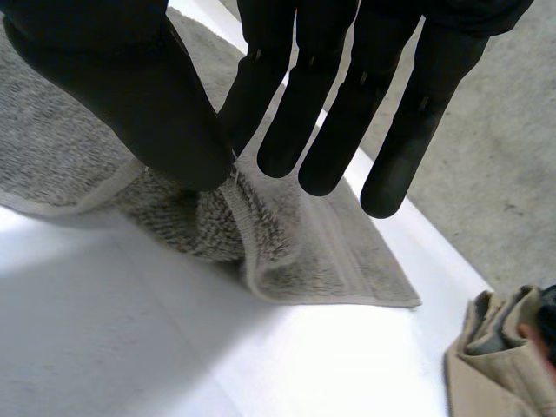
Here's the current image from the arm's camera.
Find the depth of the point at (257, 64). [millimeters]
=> 128 millimeters
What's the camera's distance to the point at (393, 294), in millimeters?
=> 279 millimeters
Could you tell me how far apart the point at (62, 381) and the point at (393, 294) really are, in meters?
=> 0.240 meters
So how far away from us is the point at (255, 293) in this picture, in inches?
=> 6.6 inches
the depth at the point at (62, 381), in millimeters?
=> 101 millimeters
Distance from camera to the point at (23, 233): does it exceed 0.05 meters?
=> yes
